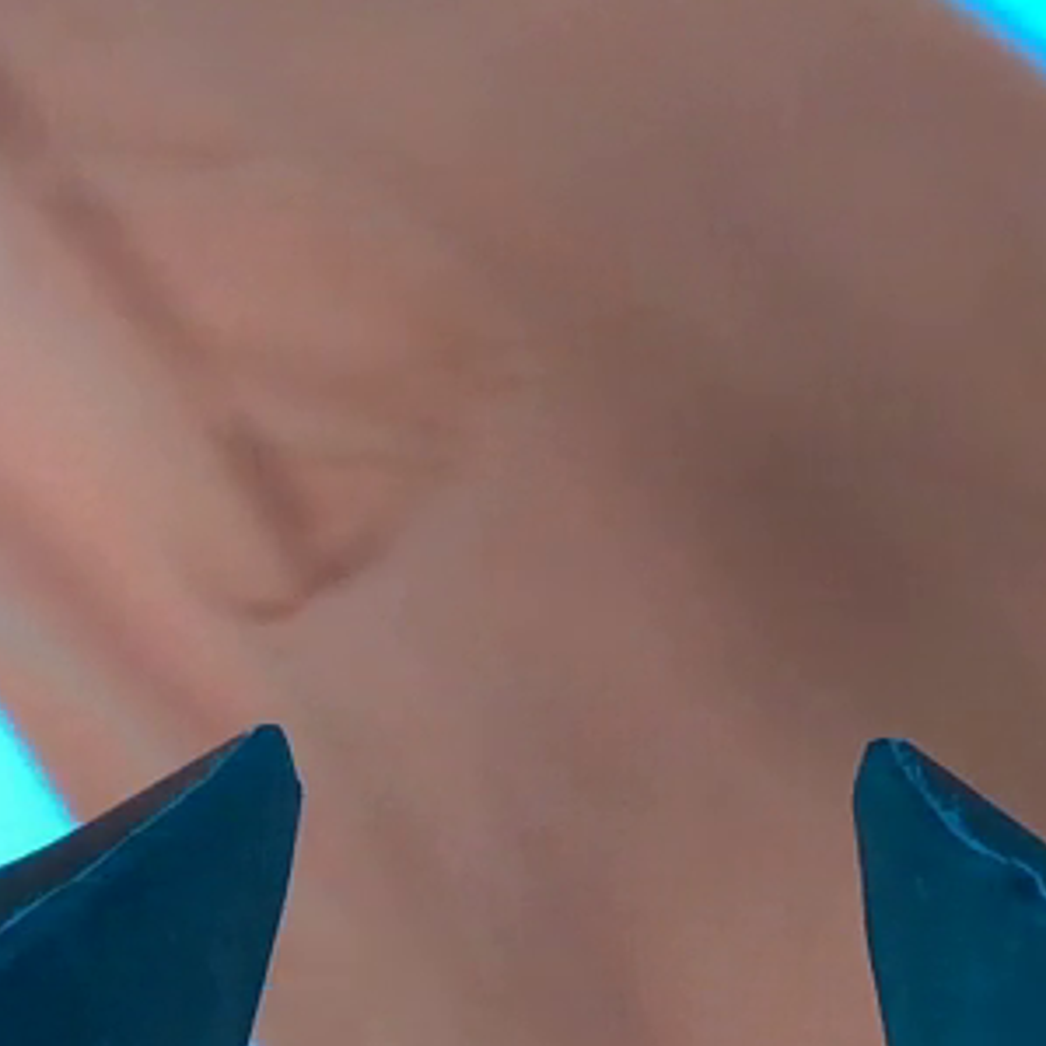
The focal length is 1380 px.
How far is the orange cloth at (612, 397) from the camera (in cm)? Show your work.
Real size: about 23.7 cm
Edge pixels: (80, 806), (1038, 71)
Size in pixels = sqrt((1038 - 80)^2 + (806 - 71)^2) = 1207 px
Depth = focal length * real size / size in pixels = 1380 * 23.7 / 1207 = 27.1 cm
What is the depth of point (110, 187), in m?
0.28
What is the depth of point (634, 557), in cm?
25.2
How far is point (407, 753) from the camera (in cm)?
26.8
